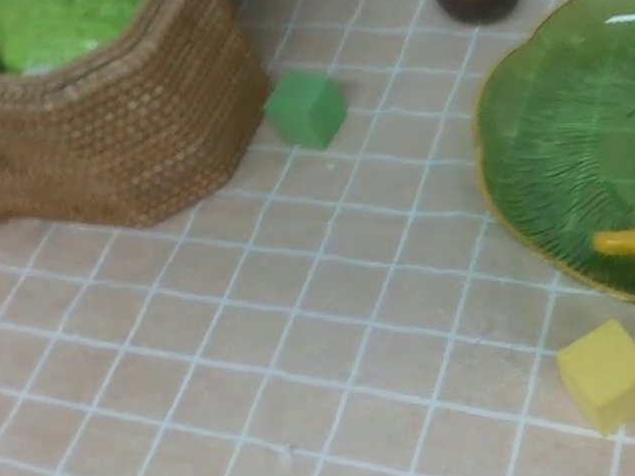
In three-dimensional space, how far apart are point 406,136 and point 208,470 (cm)? Answer in JSON.
Answer: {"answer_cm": 24}
How far does point 95,461 sit from point 403,230 (cm)? Answer in JSON.
Answer: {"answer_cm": 21}
Does the gap between the lens and point 95,461 exceed 100 cm? Answer in JSON.
Answer: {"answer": false}
What distance is point 86,306 from the camera at (cm)? Answer in JSON.
Answer: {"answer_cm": 58}
Calculate the distance from point 86,306 to point 243,215. Answer in cm. Answer in JSON.
Answer: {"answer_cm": 11}
